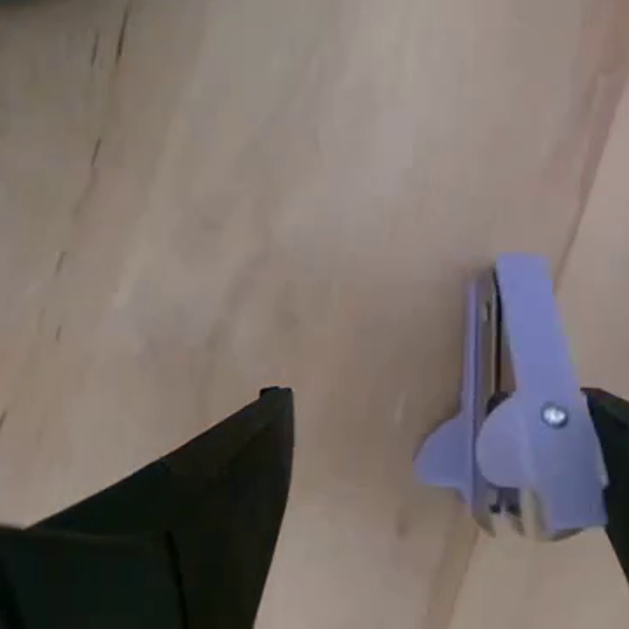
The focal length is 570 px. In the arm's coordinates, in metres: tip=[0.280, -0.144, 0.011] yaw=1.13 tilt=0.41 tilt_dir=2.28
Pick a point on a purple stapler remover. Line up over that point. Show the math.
Purple stapler remover: pixel (514, 453)
Spot straight below the gripper: (418, 406)
Error right in the image ≈ 0.008 m
Error up in the image ≈ -0.004 m
Image right, in the arm's axes = (cos(yaw), sin(yaw)) = (cos(1.13), sin(1.13)) = (0.427, 0.904)
Image up, in the arm's axes = (-sin(yaw), cos(yaw)) = (-0.904, 0.427)
Move = error right · image right + error up · image up = 0.008 · (0.427, 0.904) + (-0.004) · (-0.904, 0.427) = (0.007, 0.006) m
Goal = tip + move = (0.280, -0.144) + (0.007, 0.006) = (0.287, -0.138) m
Length of the move = √(0.007² + 0.006²) = 0.009 m
Lined up before moving (within 0.02 m)? 0.009 < 0.02, so yes
